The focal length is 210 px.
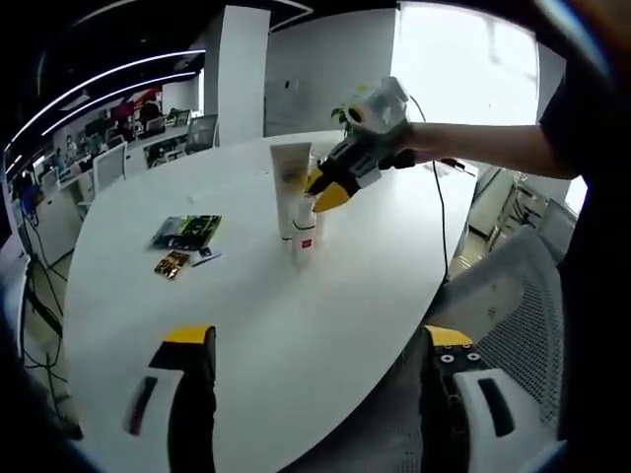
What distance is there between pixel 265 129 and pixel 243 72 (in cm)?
153.6

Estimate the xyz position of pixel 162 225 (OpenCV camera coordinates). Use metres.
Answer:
(-0.381, -0.028, 0.399)

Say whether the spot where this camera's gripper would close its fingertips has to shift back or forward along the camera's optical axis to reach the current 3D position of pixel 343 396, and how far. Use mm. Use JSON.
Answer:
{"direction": "forward", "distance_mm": 58}

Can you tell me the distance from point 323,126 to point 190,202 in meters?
2.804

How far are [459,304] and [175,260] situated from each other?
497 millimetres

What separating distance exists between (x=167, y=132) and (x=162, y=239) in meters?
2.805

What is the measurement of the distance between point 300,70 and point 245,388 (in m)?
3.674

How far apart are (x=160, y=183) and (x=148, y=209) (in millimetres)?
207

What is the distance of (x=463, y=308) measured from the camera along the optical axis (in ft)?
0.819

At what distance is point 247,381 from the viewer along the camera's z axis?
0.186 m

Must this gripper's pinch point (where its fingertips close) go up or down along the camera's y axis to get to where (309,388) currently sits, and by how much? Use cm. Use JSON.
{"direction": "down", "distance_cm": 12.1}

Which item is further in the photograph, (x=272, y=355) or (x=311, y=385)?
(x=272, y=355)

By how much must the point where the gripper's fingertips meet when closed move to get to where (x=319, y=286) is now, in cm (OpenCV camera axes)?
(0.3, 2.5, 18.7)

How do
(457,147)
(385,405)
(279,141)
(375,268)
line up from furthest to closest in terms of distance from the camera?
(279,141), (375,268), (457,147), (385,405)

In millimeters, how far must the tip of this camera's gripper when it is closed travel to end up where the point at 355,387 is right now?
148

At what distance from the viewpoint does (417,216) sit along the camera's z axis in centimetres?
50.9

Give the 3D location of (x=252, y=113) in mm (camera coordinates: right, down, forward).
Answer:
(-969, -1789, 2543)

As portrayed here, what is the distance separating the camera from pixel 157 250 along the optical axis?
1.093ft

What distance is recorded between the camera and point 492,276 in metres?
0.220

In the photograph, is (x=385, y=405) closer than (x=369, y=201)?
Yes

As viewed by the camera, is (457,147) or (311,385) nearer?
(311,385)

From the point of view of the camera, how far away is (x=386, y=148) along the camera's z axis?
9.47 inches

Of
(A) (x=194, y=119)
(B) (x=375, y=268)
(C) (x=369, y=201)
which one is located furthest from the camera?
(A) (x=194, y=119)

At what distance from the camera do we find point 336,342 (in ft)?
0.787

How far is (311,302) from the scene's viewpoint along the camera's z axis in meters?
0.288

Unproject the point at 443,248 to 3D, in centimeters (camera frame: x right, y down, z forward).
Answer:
(27.9, 2.8, 40.9)

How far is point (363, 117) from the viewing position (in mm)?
218
